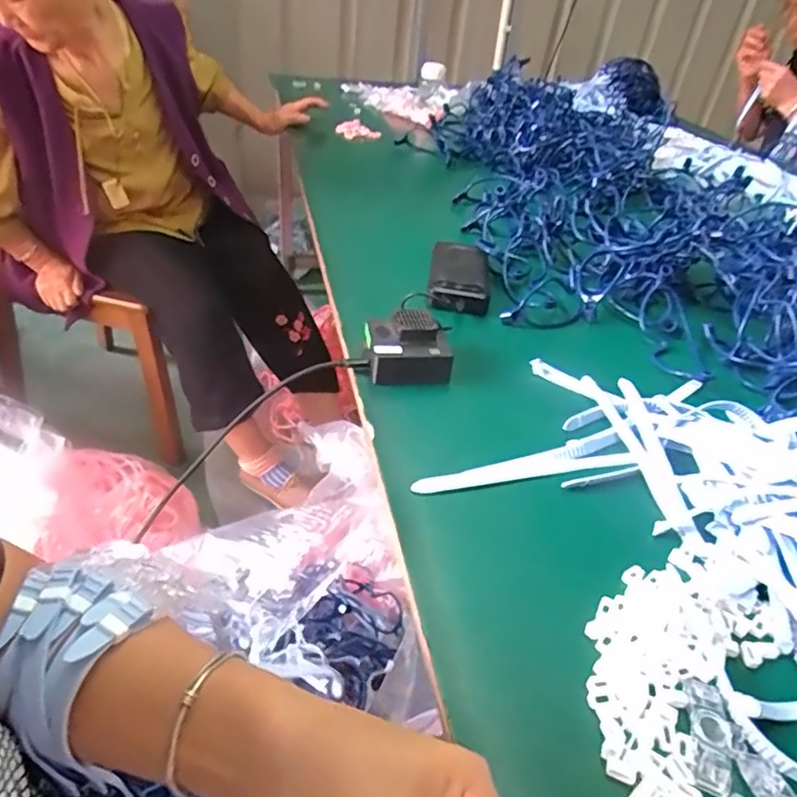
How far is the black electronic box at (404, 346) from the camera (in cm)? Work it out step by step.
Edges: (366, 354), (453, 355)
Physical size ≈ 8.5 cm
Size in the image = √((453 - 366)² + (355 - 354)²) = 87 px
Focal length ≈ 580 px
Depth = focal length · physical size / size in the image = 580 · 8.5 / 87 = 56.7 cm
